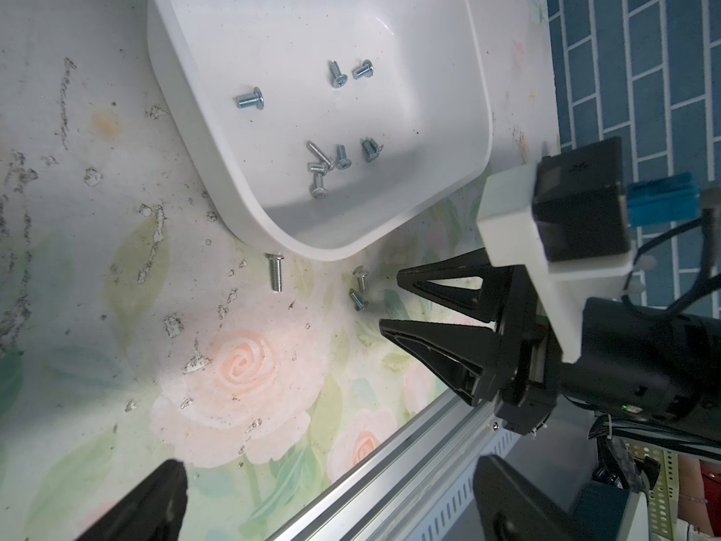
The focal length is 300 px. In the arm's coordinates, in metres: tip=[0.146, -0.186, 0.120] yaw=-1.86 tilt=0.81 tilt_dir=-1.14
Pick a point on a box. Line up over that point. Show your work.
Box: at (323, 164)
Spot straight below the gripper: (217, 383)
Gap right in the image ≈ 0.071 m
Gap up in the image ≈ 0.139 m
Image right, in the arm's axes = (cos(yaw), sin(yaw)) = (cos(-1.86), sin(-1.86)) = (-0.285, -0.958)
Image up, in the arm's axes = (-sin(yaw), cos(yaw)) = (0.958, -0.285)
Move = gap right × image right + gap up × image up = 0.071 × (-0.285, -0.958) + 0.139 × (0.958, -0.285) = (0.113, -0.108) m
New position = tip + move = (0.146, -0.186) + (0.113, -0.108) = (0.259, -0.294) m
Distance to move = √(0.113² + (-0.108)²) = 0.156 m
Lined up to begin with (within 0.02 m)? 0.156 ≥ 0.02, so no
